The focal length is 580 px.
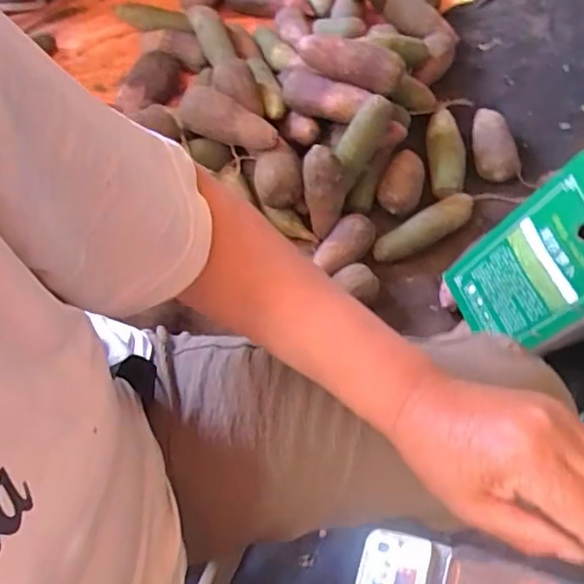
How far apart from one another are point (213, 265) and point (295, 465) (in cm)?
15.5

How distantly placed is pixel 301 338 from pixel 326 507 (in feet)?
0.489

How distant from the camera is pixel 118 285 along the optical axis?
0.324 meters

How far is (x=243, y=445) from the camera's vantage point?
0.410 metres

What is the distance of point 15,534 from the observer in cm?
25.7

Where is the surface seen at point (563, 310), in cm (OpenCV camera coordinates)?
(28.5, 2.0, 60.6)

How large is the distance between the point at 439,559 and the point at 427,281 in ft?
1.319

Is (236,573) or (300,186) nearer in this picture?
(236,573)

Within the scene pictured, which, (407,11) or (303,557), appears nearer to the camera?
(303,557)

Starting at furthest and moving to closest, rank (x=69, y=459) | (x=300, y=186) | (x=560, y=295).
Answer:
(x=300, y=186) > (x=560, y=295) > (x=69, y=459)

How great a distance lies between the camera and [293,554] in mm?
732

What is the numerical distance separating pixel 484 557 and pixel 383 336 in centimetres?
44.4

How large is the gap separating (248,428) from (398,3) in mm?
1000

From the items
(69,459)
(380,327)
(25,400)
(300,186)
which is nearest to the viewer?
(25,400)

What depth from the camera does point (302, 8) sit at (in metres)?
1.105

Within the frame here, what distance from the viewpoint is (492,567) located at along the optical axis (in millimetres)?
652

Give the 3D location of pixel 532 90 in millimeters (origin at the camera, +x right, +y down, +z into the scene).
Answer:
(466, -392, 1114)

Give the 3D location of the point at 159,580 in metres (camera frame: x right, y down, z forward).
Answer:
(-0.086, 0.188, 0.381)

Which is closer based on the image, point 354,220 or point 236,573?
point 236,573

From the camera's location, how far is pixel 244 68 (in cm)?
95.9

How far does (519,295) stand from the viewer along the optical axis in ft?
2.153

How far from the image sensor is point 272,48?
1062 millimetres

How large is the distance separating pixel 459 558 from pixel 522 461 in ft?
1.485
